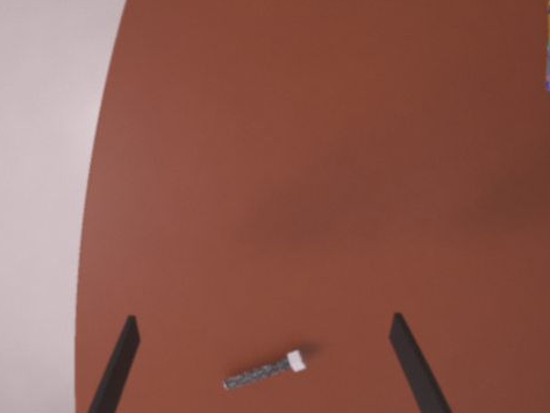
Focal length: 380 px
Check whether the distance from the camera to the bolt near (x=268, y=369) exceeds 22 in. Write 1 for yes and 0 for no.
0
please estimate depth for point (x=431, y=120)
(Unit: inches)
7 in
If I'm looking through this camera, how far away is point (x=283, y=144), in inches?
7 in
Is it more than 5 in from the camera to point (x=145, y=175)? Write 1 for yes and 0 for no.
1
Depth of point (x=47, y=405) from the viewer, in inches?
55 in
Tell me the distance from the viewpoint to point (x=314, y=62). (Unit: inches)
7 in
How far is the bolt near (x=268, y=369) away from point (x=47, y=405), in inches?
69 in
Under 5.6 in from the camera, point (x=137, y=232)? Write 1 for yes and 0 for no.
0
